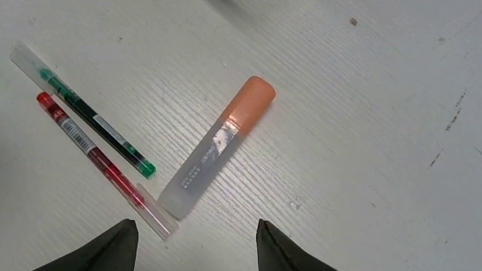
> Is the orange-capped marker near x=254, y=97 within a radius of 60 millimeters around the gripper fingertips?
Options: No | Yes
No
